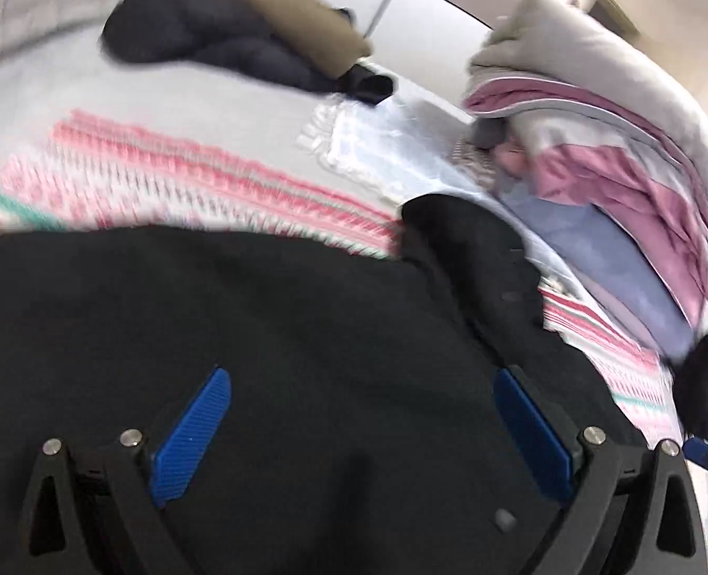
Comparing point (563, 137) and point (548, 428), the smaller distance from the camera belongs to point (548, 428).
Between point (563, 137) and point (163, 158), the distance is 515 mm.
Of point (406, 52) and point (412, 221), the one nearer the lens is point (412, 221).
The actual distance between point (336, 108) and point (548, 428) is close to 542 mm.
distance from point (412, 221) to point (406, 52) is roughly 1693 mm
